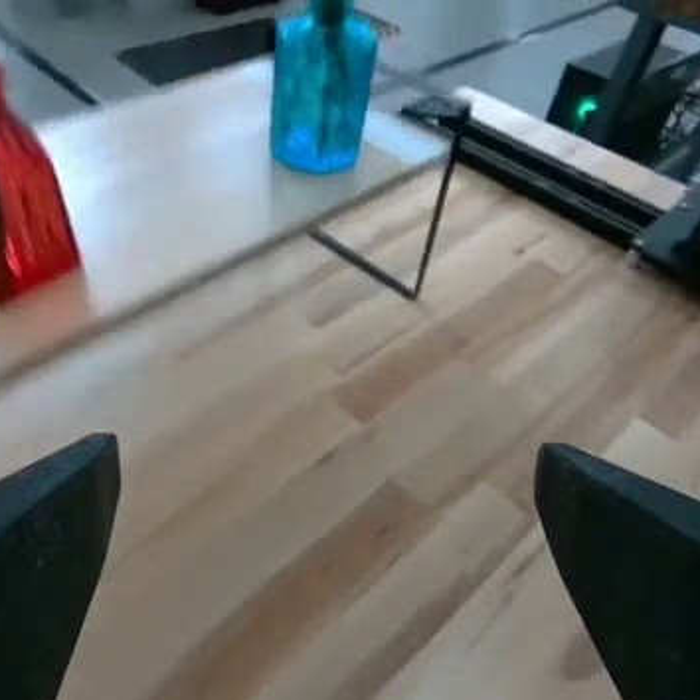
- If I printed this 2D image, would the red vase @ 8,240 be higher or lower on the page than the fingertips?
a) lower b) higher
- b
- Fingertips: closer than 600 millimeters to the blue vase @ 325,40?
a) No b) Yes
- b
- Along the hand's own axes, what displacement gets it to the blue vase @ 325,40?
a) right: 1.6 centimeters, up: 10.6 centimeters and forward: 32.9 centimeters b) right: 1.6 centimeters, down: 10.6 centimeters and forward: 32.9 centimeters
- a
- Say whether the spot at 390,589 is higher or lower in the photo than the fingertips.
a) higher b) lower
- b
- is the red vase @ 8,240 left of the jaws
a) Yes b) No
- a
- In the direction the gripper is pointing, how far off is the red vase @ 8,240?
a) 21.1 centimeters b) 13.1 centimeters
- a
